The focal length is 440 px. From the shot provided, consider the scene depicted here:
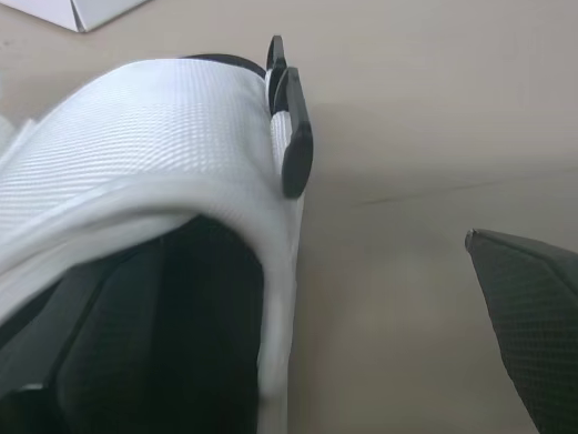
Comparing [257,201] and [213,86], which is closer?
[257,201]

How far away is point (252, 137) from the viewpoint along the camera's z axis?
0.10 m

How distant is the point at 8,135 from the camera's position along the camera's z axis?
129mm

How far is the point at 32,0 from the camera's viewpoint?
0.27 metres

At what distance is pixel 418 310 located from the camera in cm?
12.1

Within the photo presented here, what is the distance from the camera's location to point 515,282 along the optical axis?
0.08m

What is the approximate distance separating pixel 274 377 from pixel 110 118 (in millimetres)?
72

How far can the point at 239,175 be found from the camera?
3.20 inches

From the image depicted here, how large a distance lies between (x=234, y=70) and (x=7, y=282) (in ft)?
0.26

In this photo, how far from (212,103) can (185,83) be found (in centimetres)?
1.4

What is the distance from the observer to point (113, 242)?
2.91 inches

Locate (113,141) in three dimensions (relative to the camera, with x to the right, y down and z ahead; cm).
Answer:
(-3.7, -1.6, 9.2)

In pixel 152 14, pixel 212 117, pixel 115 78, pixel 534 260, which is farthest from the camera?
pixel 152 14

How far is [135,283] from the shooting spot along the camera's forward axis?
0.235ft

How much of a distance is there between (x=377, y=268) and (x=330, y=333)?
28 mm

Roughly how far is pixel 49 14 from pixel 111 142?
9.32 inches

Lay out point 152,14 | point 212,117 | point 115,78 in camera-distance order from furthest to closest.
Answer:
point 152,14
point 115,78
point 212,117

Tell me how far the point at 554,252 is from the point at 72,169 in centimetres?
9.1

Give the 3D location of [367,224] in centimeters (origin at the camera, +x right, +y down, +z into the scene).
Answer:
(2.7, 0.3, 14.8)

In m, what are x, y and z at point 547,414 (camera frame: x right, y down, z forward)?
(0.043, 0.033, 0.072)

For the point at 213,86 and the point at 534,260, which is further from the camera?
the point at 213,86

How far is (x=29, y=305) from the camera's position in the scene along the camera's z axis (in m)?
0.07
